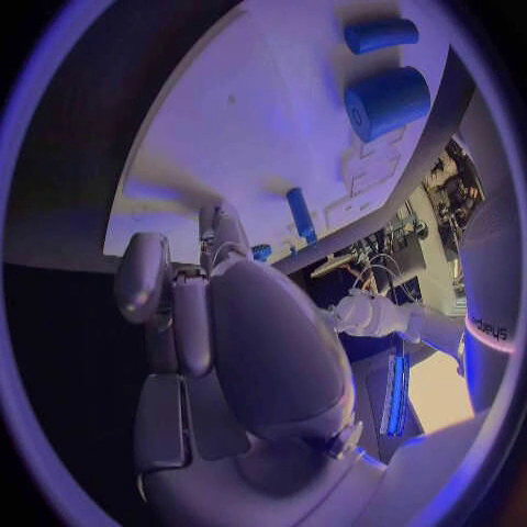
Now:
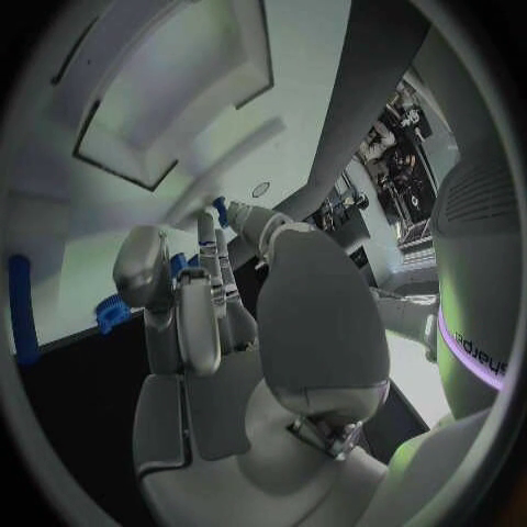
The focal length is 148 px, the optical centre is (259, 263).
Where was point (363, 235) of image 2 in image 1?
[419, 266]
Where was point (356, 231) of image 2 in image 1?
[412, 260]
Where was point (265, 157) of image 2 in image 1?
[372, 190]
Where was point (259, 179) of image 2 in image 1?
[365, 199]
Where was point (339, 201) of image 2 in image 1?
[400, 225]
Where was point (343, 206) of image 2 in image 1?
[403, 232]
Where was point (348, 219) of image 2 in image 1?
[406, 245]
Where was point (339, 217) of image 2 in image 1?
[398, 242]
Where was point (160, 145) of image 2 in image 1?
[361, 184]
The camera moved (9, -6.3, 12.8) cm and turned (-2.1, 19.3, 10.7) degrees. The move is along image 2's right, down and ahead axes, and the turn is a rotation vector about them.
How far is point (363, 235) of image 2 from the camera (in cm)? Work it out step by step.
Same point in image 1: (419, 266)
Lens distortion: too large to triangulate
Depth by eye ~ 129.0 cm
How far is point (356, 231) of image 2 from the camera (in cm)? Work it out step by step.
Same point in image 1: (412, 260)
Lens distortion: too large to triangulate
Depth by eye ~ 132.9 cm
